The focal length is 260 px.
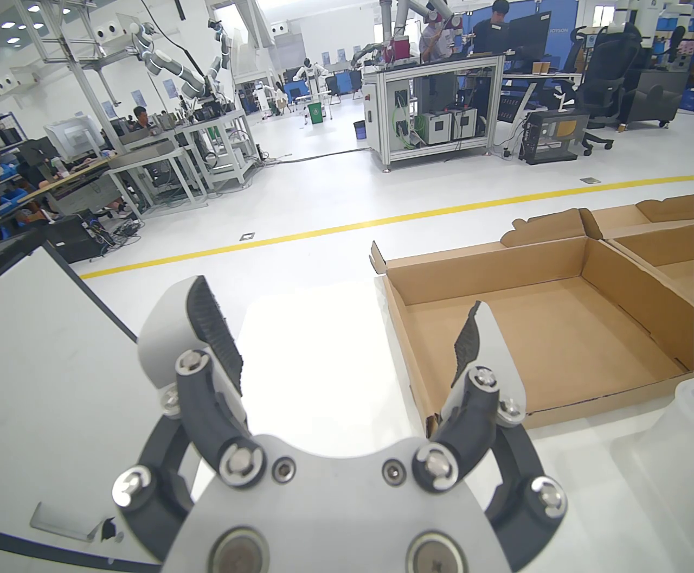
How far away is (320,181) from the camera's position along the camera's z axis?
300.1 cm

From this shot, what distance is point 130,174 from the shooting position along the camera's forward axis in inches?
126.27

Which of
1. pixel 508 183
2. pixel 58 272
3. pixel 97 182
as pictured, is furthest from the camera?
pixel 97 182

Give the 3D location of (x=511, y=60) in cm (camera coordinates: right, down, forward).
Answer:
(167.9, -223.6, 232.5)

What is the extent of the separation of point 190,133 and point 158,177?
92.0 cm

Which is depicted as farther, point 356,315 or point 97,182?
point 97,182

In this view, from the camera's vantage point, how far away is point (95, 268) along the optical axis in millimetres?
2359

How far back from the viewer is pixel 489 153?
2.810 m

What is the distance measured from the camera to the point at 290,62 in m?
5.291

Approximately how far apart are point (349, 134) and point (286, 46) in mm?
2785

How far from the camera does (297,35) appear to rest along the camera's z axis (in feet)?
16.070

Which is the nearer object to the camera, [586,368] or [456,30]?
[586,368]

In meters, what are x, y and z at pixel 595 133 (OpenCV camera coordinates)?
(3.014, -1.845, 2.766)

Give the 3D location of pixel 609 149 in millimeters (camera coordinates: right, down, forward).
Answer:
(2865, -1490, 2480)

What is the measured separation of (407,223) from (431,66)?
1.684 metres

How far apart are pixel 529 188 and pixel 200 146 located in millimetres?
3783

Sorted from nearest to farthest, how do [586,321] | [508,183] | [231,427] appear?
[231,427]
[586,321]
[508,183]

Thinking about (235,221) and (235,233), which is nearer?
(235,233)

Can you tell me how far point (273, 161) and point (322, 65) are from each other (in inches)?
115.96

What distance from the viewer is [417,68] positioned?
7.669 feet

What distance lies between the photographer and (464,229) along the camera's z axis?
1.792 m

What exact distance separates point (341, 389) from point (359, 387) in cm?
2.3

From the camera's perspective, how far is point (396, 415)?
0.295 m
